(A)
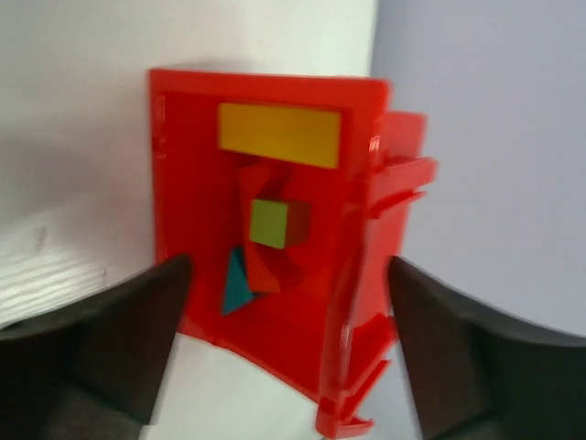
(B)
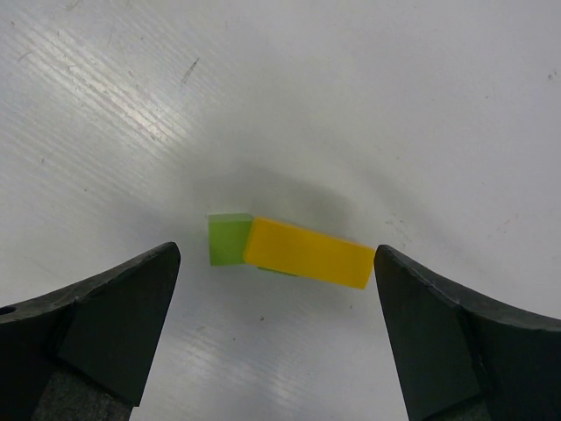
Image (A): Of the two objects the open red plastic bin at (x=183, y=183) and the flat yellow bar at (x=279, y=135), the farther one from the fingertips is the open red plastic bin.
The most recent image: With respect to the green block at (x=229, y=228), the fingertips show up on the right side of the frame.
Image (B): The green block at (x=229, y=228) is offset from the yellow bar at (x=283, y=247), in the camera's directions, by 30mm to the left, 10mm up and 3mm forward.
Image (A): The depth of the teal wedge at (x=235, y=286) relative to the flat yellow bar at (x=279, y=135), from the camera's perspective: farther.
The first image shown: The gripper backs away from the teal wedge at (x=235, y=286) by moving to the right.
